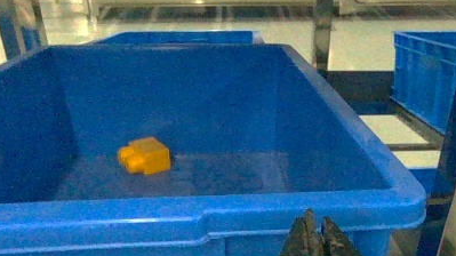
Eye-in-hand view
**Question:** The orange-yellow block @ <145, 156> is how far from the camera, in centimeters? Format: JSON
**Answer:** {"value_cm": 62.6}

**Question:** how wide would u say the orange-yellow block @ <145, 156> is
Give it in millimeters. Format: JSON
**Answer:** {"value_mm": 70}

